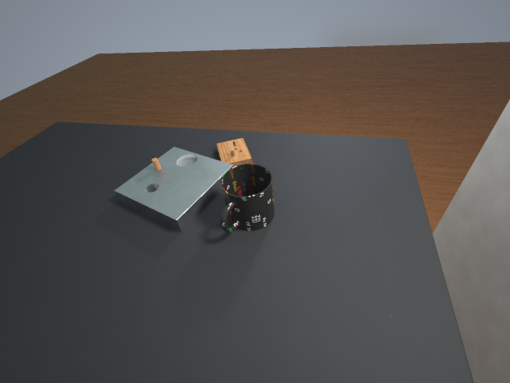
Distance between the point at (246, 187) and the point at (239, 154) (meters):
0.140
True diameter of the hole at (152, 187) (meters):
0.028
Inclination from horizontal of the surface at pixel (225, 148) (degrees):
0
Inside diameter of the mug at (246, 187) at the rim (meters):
0.089
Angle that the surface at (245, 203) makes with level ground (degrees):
90
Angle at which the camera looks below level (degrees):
42
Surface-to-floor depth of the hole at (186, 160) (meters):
0.008
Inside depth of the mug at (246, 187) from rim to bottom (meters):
0.087
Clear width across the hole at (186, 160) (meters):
0.050
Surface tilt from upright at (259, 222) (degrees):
1
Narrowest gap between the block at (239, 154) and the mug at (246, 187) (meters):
0.109
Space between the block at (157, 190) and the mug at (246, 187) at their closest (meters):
0.049
